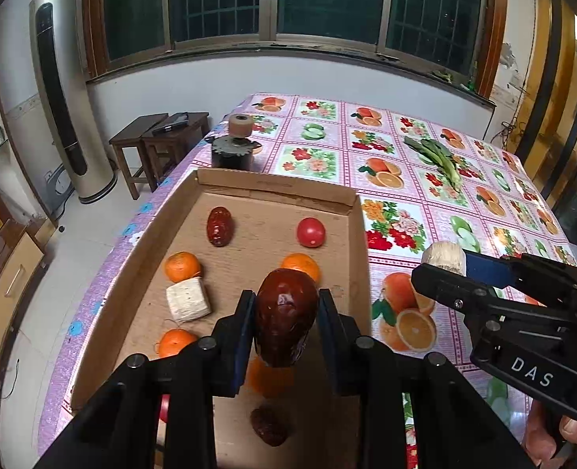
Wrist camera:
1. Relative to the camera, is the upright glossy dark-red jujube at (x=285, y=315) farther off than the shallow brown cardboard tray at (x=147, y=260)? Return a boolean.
False
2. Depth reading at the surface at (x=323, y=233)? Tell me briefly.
24.6 cm or so.
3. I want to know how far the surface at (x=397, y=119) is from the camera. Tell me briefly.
Looks like 53.6 cm.
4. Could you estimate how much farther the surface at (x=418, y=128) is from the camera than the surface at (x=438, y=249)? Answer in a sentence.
The gap is 38.9 cm.
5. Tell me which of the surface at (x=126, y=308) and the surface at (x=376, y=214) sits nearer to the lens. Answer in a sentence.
The surface at (x=126, y=308) is in front.
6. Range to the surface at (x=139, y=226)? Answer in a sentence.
The depth is 26.1 cm.
